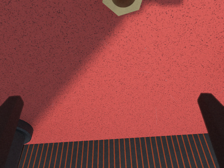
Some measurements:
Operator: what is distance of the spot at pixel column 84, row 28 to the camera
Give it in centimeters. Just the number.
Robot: 23.9
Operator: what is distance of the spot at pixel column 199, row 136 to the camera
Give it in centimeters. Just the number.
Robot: 72.8
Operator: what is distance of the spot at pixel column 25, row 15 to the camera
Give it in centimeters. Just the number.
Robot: 22.6
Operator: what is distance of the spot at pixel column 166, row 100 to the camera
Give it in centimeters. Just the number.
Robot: 35.1
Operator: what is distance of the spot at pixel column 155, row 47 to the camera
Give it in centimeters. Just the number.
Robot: 26.3
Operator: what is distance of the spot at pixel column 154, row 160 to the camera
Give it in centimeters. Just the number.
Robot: 68.6
